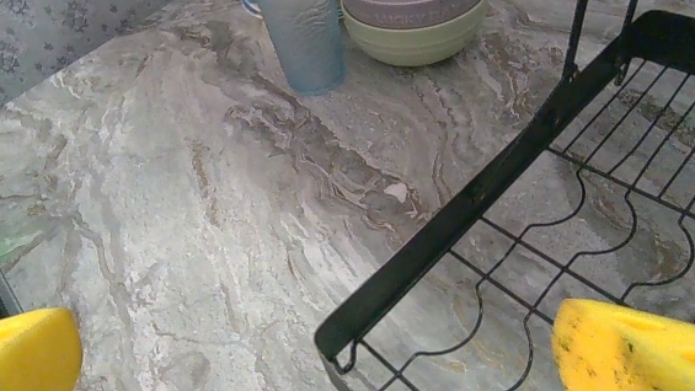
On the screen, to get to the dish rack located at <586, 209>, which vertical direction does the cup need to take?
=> Down
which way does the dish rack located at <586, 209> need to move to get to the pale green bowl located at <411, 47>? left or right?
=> Left
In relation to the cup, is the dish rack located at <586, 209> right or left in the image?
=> Right
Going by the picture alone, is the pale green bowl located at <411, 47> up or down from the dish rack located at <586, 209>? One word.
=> Up
